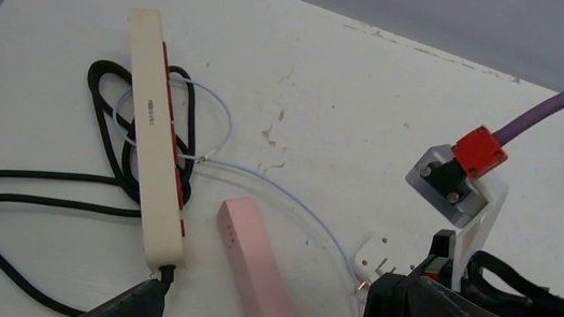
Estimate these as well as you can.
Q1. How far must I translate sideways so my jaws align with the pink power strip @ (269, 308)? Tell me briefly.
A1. Best guess: 1.0 inches to the left.

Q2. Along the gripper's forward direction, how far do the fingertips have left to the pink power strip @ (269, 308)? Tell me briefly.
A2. Something like 3.6 inches.

